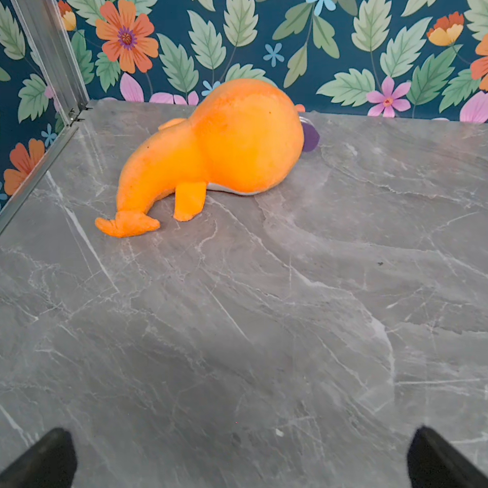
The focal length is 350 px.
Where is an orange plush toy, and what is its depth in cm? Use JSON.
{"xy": [214, 153], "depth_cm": 33.2}
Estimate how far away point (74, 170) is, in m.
0.422
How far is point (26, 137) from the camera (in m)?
0.463
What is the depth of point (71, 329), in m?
0.290
